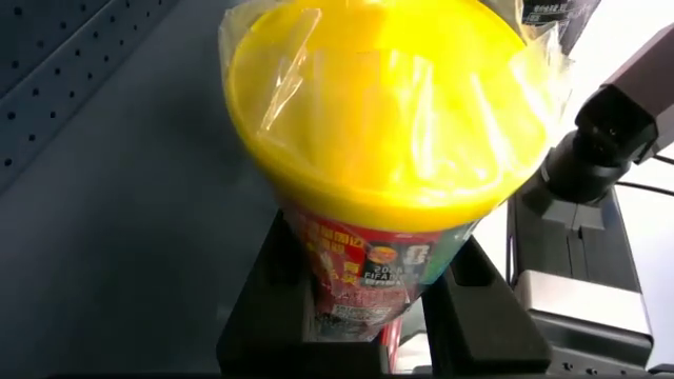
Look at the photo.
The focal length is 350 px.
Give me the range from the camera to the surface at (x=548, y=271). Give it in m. 0.422 m.
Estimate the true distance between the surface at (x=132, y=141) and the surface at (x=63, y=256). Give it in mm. 99 mm.
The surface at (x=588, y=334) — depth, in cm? 38.2 cm.
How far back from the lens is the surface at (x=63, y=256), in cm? 22.6 cm.
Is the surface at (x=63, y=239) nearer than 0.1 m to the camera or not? No.
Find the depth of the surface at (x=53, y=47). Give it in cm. 25.8 cm.
